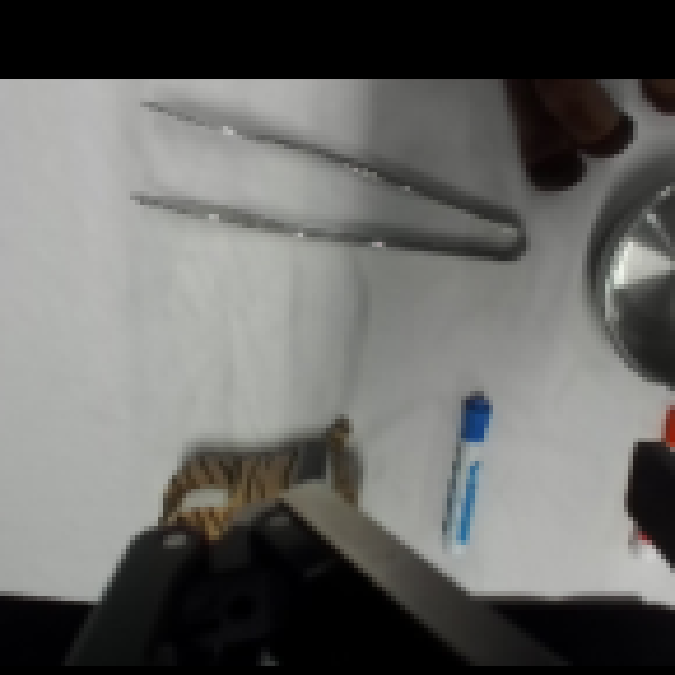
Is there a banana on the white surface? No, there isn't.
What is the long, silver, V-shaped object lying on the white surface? A pair of metal tongs
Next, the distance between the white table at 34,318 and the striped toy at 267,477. About 18.8 cm.
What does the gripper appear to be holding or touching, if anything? The gripper appears to be touching or right over a tan and black striped object.
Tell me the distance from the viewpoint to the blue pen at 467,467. About 38.7 cm.
